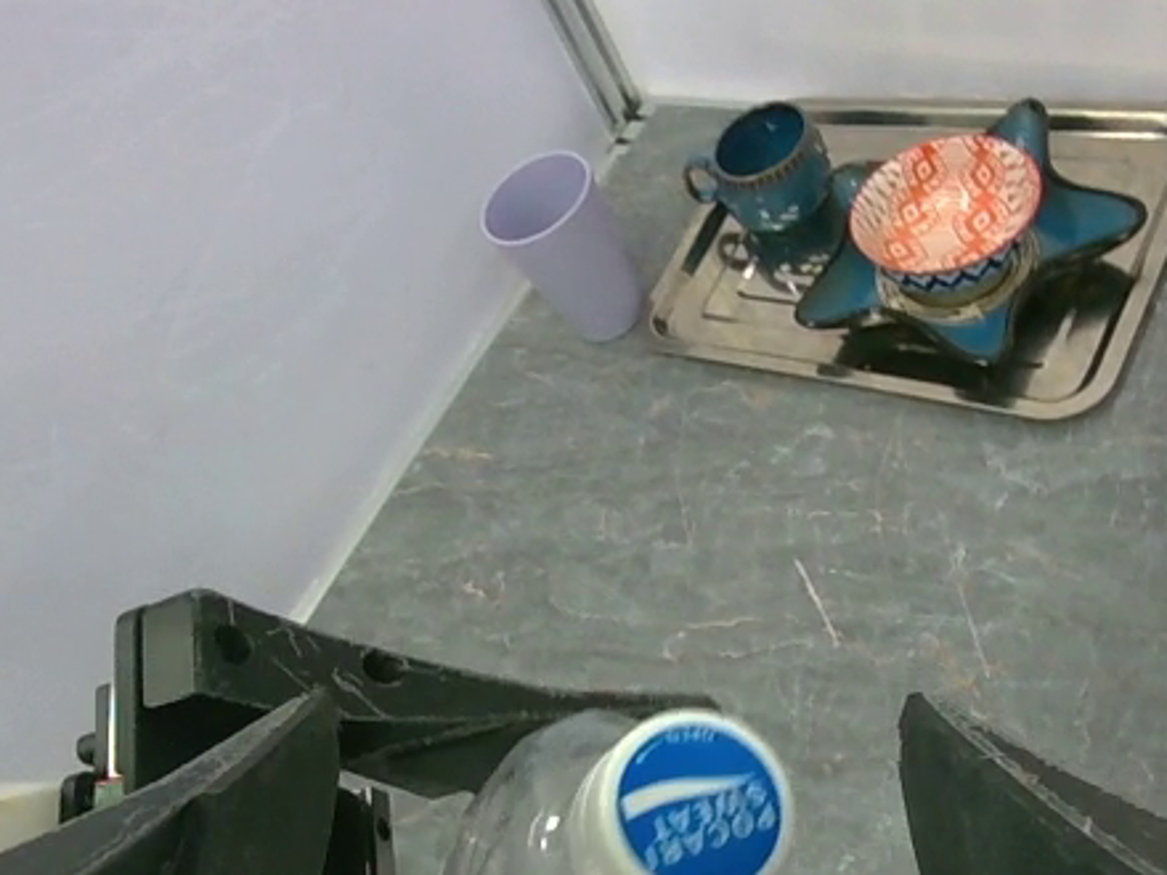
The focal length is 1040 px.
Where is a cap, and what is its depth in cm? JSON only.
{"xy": [680, 812], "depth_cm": 15.0}
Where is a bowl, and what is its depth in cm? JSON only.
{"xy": [940, 216], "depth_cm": 69.6}
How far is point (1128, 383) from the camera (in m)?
0.617
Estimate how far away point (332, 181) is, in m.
0.790
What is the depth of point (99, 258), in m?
0.675
